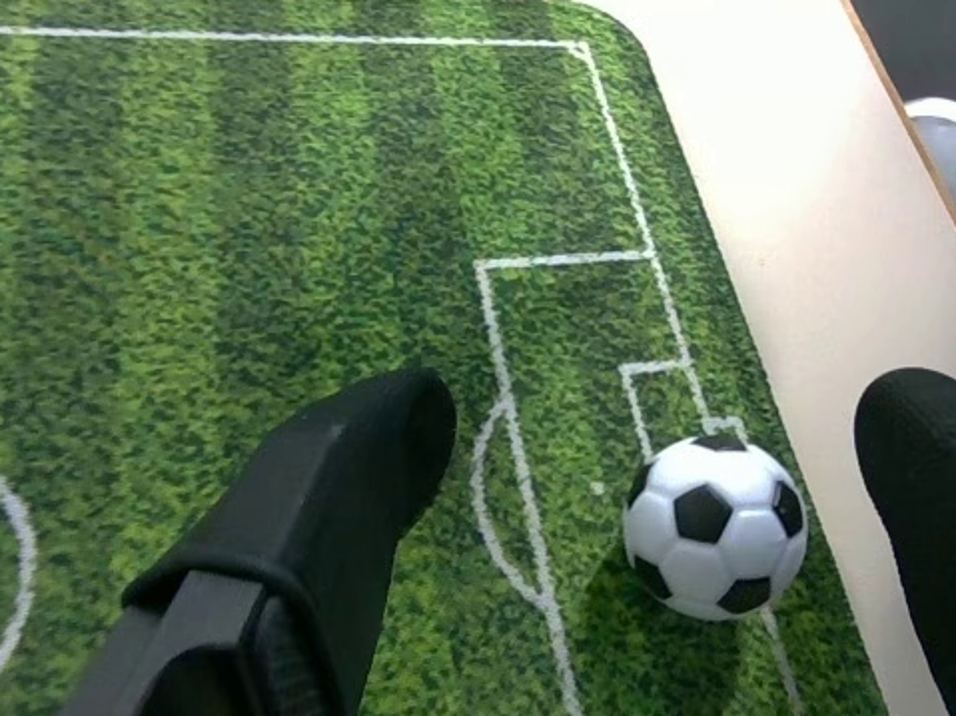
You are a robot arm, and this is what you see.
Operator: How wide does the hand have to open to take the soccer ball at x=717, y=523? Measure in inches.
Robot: That'd be about 0.8 inches.
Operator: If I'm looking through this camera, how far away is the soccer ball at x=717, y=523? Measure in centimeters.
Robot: Around 8.6 centimeters.
